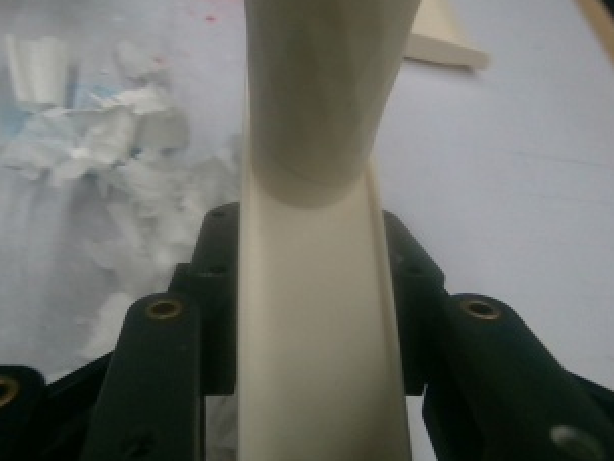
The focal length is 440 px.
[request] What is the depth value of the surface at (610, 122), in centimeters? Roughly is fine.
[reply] ~33 cm
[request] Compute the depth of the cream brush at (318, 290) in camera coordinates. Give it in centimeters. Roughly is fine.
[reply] ~8 cm
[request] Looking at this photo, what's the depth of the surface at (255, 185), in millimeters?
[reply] ~91 mm
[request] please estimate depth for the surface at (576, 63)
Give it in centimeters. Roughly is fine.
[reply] ~36 cm
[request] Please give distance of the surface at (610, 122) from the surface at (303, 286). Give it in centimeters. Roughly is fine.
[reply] ~34 cm
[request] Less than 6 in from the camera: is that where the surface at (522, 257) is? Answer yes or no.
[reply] No
